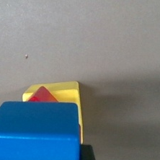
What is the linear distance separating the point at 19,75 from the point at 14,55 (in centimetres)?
2.1

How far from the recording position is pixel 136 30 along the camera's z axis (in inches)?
11.09

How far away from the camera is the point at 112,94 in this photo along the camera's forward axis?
29.1 cm

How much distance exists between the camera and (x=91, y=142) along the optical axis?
297mm

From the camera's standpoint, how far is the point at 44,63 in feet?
0.93

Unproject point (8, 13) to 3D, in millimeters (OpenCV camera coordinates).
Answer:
(-74, -68, 277)

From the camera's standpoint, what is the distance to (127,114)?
29.4 centimetres

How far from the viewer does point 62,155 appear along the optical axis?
5.33 inches

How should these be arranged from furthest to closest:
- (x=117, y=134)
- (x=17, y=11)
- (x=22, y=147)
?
(x=117, y=134)
(x=17, y=11)
(x=22, y=147)

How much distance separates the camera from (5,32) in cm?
27.9

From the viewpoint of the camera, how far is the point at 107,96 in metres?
0.29

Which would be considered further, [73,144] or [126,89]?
[126,89]

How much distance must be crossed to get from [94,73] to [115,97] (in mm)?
32

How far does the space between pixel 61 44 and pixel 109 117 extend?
0.292 feet

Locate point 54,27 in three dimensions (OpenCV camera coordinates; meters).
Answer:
(-0.026, -0.053, 0.280)

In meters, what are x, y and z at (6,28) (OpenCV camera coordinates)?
(-0.076, -0.053, 0.279)

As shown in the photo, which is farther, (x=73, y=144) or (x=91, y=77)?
(x=91, y=77)

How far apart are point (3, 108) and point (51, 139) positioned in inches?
1.84

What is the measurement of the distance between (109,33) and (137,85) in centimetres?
6.0

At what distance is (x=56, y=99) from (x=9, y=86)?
0.07 metres

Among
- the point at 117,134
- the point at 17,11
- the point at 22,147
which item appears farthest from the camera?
the point at 117,134

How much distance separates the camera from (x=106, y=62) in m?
0.29

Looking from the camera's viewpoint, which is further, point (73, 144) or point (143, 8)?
point (143, 8)
